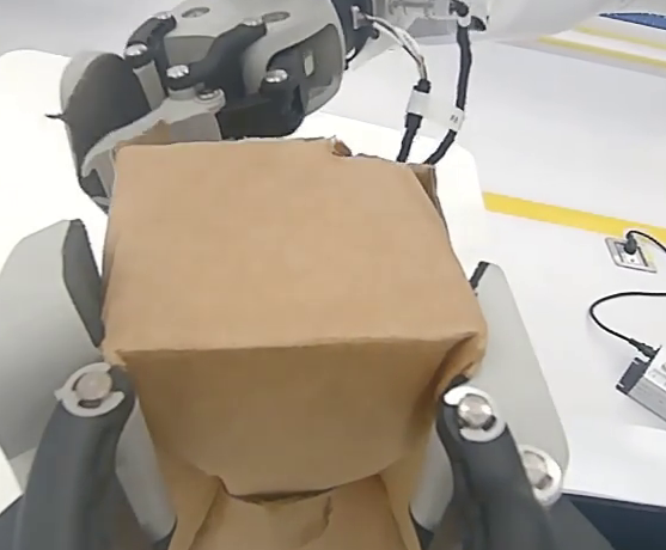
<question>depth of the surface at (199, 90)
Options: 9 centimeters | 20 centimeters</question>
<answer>20 centimeters</answer>
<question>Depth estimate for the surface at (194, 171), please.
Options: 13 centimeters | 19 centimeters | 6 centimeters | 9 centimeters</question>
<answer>13 centimeters</answer>
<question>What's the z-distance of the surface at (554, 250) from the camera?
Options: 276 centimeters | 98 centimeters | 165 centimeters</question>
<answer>165 centimeters</answer>
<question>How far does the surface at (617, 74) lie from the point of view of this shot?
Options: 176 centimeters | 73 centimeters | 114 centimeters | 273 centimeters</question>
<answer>273 centimeters</answer>
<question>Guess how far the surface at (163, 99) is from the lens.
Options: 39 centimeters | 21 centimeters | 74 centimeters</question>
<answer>21 centimeters</answer>
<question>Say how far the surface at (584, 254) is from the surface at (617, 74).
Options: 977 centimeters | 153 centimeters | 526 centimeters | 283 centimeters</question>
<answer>153 centimeters</answer>
